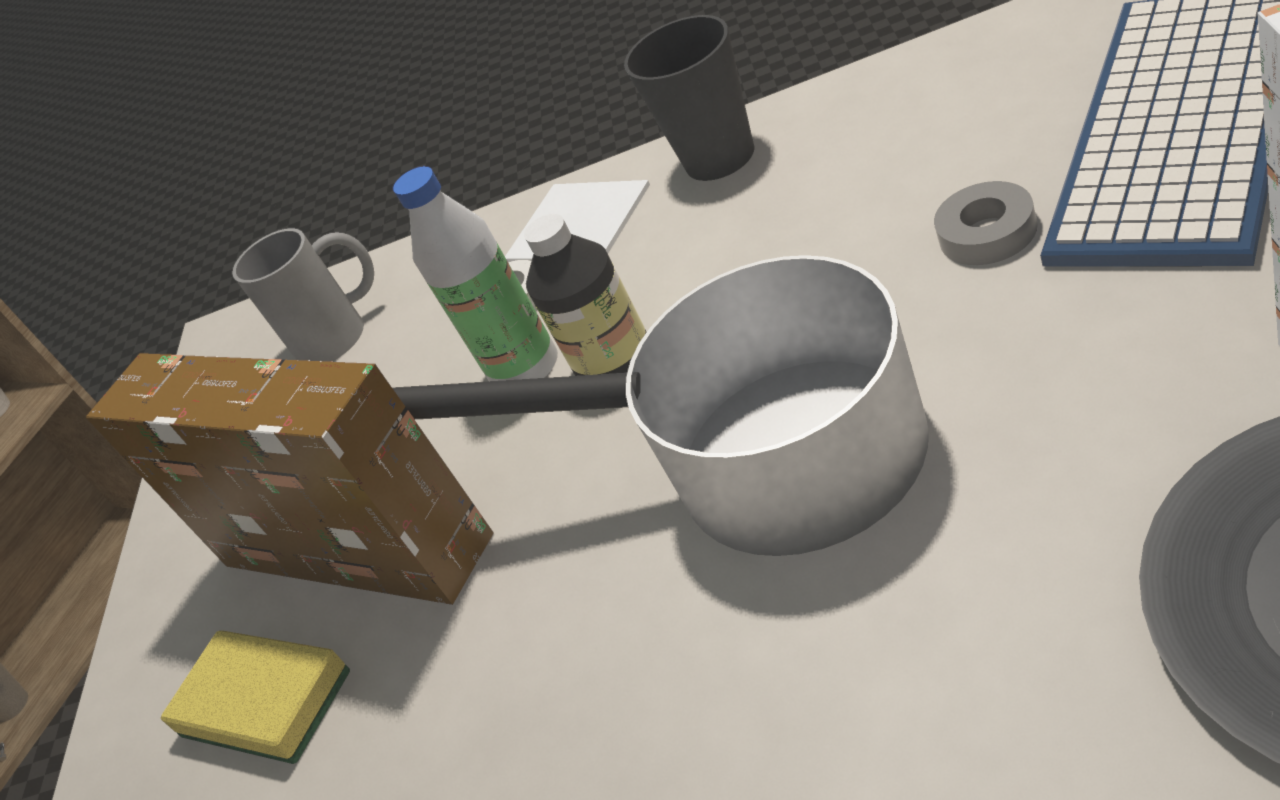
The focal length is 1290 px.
is the camera less than 490 millimeters away from the keyboard at pixel (1170, 143)
A: Yes
B: No
-> B
Which has more distance from the camera: the mug at pixel (304, 292) or the box at pixel (297, 471)?
A: the box
B: the mug
-> B
What's the distance to the bottle at pixel (581, 299) from the camera position?
A: 901 millimeters
B: 631 millimeters
-> A
Estimate the distance from the camera to the point at (795, 389).
A: 875 millimeters
B: 466 millimeters
-> A
